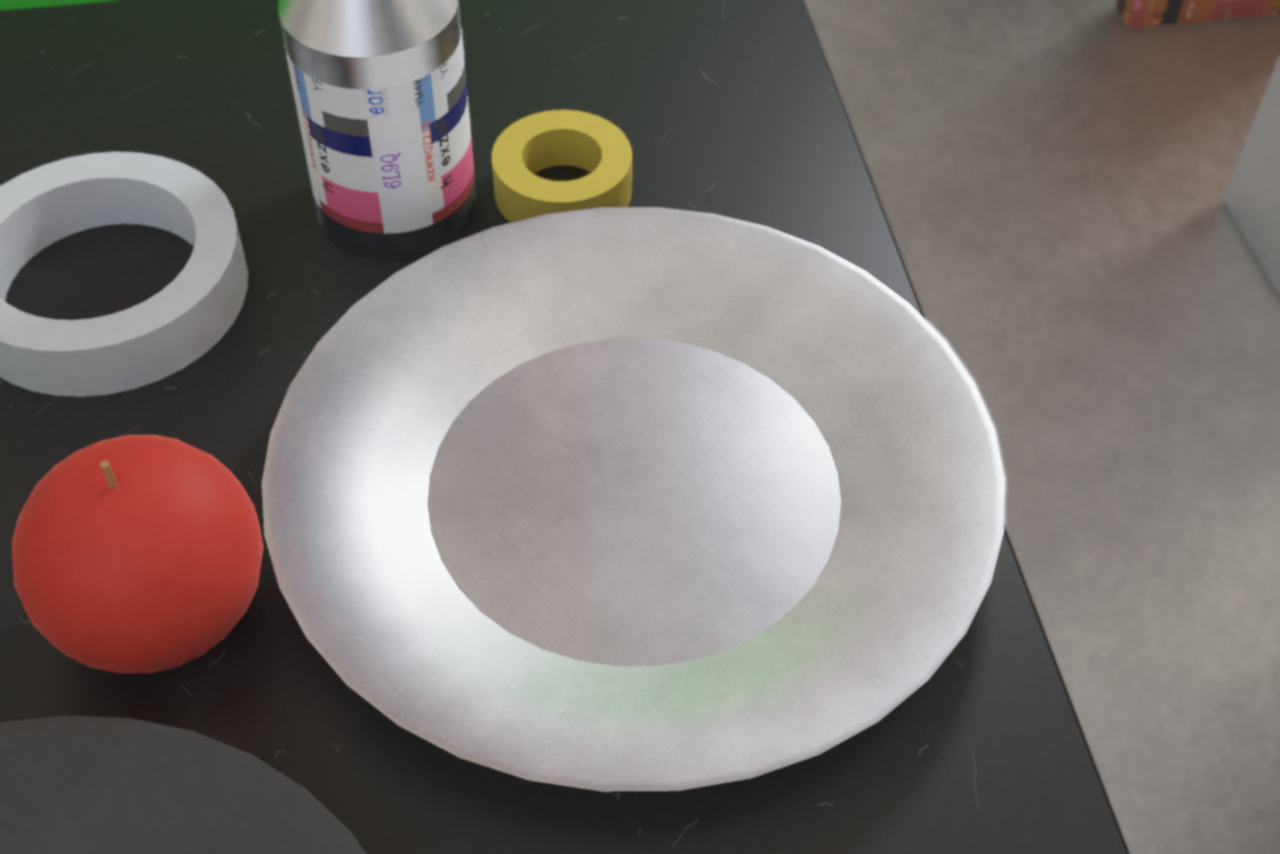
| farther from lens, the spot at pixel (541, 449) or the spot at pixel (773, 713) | spot at pixel (541, 449) |
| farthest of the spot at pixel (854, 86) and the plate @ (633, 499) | spot at pixel (854, 86) |
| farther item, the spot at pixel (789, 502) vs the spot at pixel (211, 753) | spot at pixel (789, 502) |
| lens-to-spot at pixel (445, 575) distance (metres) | 0.518 |
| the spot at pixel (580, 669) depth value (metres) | 0.495 |
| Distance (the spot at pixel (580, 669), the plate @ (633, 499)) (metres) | 0.070 |
